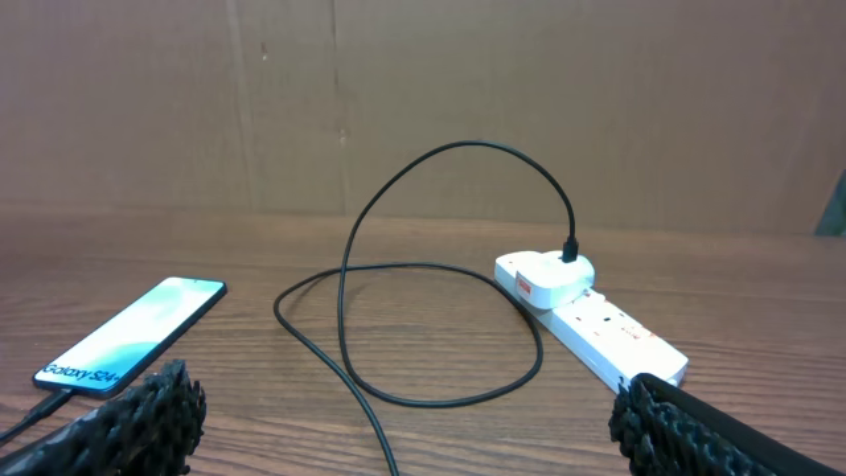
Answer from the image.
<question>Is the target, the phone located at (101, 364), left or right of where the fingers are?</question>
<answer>Left.</answer>
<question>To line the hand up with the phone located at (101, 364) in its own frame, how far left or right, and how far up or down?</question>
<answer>Left: 0.263 m, down: 0.170 m.</answer>
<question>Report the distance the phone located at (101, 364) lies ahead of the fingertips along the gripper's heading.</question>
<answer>Roughly 0.201 m.</answer>
